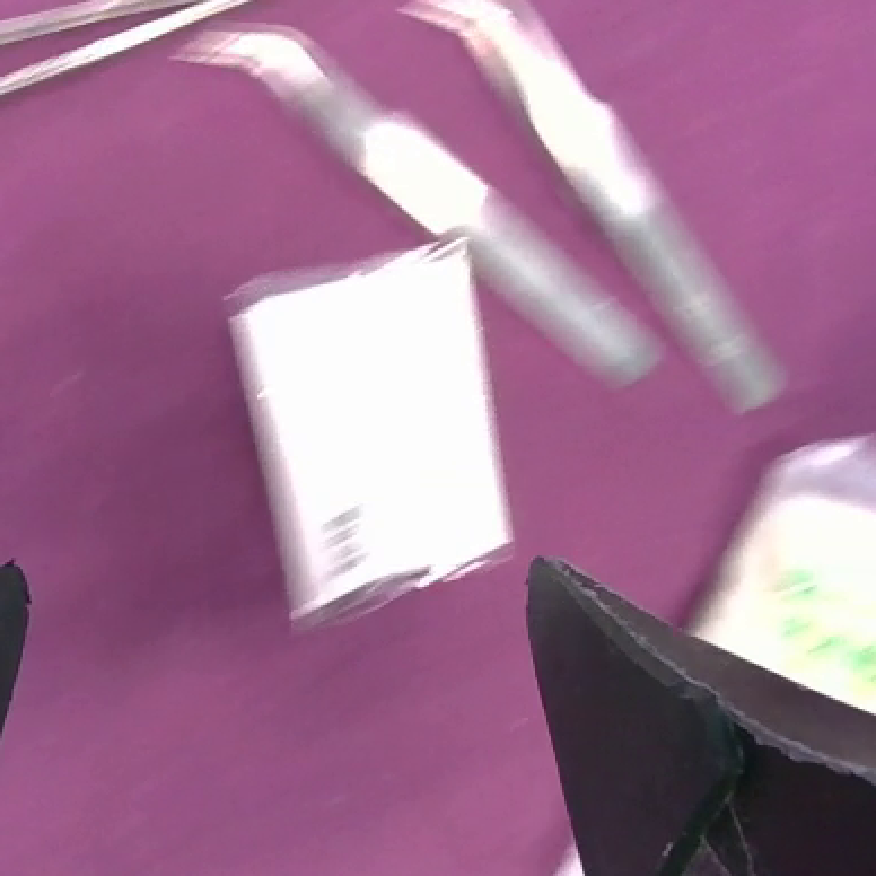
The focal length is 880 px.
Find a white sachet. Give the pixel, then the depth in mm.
(369,434), 189 mm
